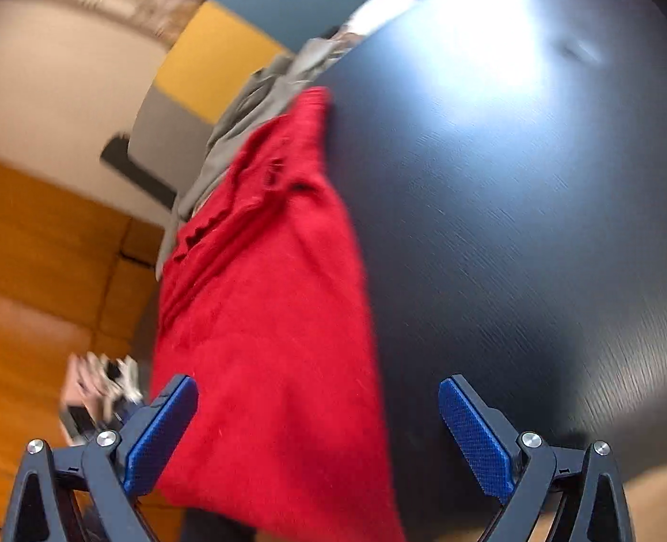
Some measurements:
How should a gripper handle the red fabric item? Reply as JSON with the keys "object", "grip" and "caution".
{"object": "red fabric item", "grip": "pinch a fold gently between the fingers", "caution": "lift slowly so the fabric doesn't snag or stretch"}
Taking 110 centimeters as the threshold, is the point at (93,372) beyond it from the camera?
no
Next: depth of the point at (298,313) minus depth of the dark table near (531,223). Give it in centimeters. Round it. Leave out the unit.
8
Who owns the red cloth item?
The photo can't tell us who owns the red cloth item.
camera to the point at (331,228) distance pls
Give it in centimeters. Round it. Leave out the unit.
21
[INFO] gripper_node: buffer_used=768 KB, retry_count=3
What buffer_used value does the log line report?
The log line reports a buffer_used value of 768 KB.
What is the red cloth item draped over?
The red cloth item is draped over the edge of the dark table.
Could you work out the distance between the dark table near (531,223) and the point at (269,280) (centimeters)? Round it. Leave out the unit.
20
